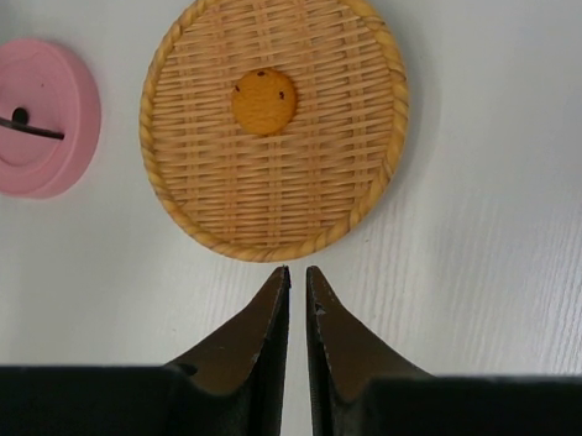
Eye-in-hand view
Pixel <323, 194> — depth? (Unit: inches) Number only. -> 11.3
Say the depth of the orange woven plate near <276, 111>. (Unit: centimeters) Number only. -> 29.7
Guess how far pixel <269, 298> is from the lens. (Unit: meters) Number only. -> 0.115
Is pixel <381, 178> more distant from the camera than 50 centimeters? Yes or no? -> no
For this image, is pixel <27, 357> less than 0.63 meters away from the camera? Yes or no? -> yes
